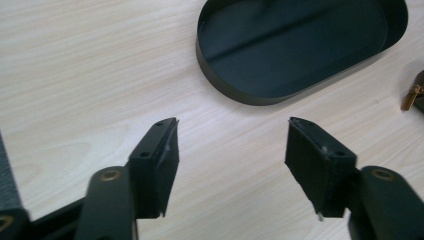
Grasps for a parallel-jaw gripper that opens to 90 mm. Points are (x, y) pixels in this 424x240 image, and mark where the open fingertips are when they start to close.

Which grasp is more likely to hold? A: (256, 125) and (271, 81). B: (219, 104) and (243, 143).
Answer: A

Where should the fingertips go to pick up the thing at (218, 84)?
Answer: [[247, 112], [252, 91]]

